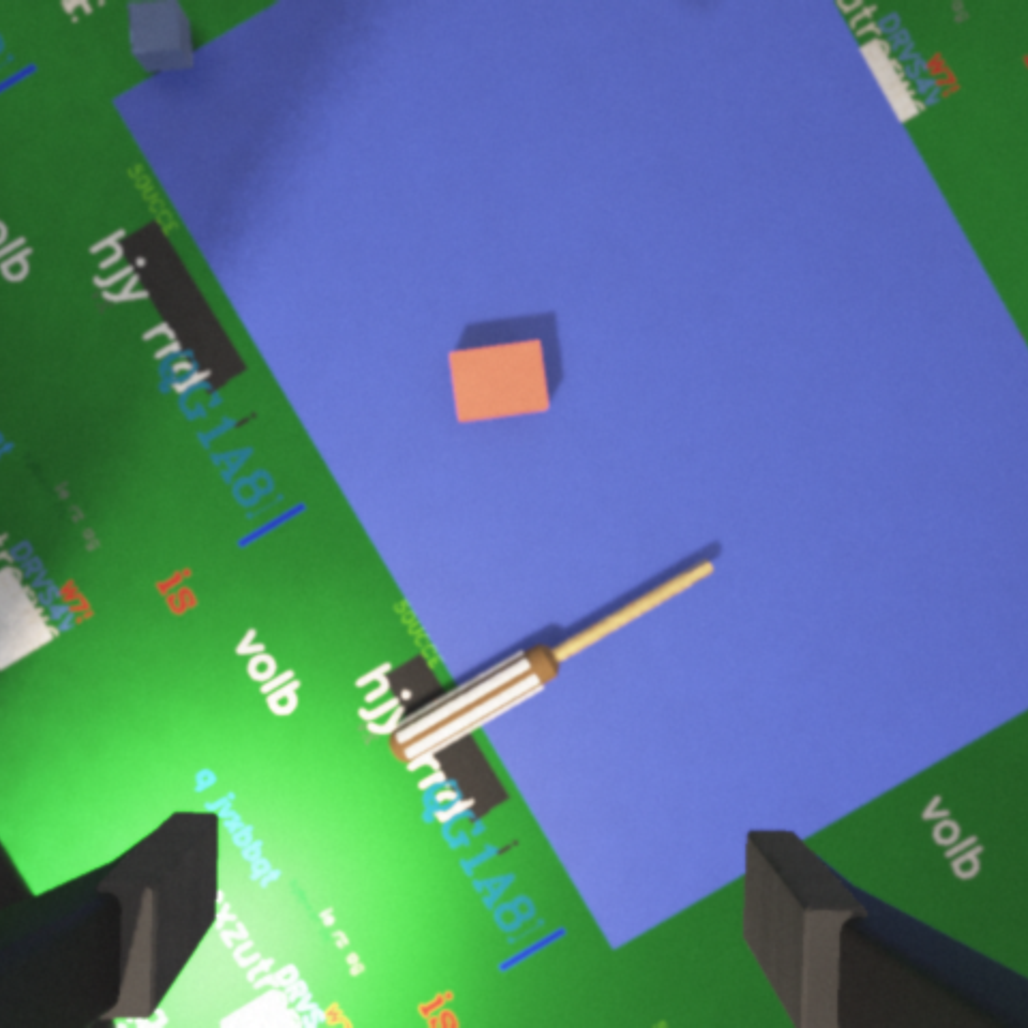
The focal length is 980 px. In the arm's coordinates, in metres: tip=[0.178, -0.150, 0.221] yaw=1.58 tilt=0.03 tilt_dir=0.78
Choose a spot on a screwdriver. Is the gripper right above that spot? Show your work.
Screwdriver: pixel (517, 677)
Where the gripper would land: (476, 633)
Gap right in the picture ≈ 0.015 m
Gap up in the picture ≈ -0.015 m
Picture right, in the arm's axes = (cos(yaw), sin(yaw)) = (cos(1.58), sin(1.58)) = (-0.009, 1.000)
Picture up, in the arm's axes = (-sin(yaw), cos(yaw)) = (-1.000, -0.009)
Move = gap right × picture right + gap up × picture up = 0.015 × (-0.009, 1.000) + (-0.015) × (-1.000, -0.009) = (0.015, 0.015) m
Goal = tip + move = (0.178, -0.150) + (0.015, 0.015) = (0.193, -0.135) m
Distance to move = √(0.015² + 0.015²) = 0.021 m
Lined up (within 0.02 m)? 0.021 ≥ 0.02, so no
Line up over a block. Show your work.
Block: pixel (500, 382)
Where the gripper would land: (476, 633)
Gap right in the picture ≈ 0.006 m
Gap up in the picture ≈ 0.097 m
Picture right, in the arm's axes = (cos(yaw), sin(yaw)) = (cos(1.58), sin(1.58)) = (-0.009, 1.000)
Picture up, in the arm's axes = (-sin(yaw), cos(yaw)) = (-1.000, -0.009)
Move = gap right × picture right + gap up × picture up = 0.006 × (-0.009, 1.000) + 0.097 × (-1.000, -0.009) = (-0.097, 0.005) m
Goal = tip + move = (0.178, -0.150) + (-0.097, 0.005) = (0.081, -0.145) m
Distance to move = √((-0.097)² + 0.005²) = 0.097 m
Already lined up (within 0.02 m)? 0.097 ≥ 0.02, so no
